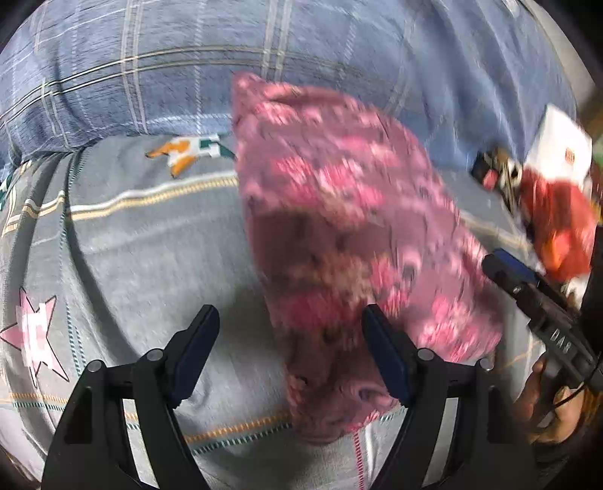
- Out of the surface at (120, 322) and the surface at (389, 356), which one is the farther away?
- The surface at (120, 322).
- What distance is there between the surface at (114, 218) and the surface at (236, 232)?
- 0.117 m.
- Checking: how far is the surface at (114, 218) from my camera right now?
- 0.164 m.
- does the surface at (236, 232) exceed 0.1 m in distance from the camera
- Yep.
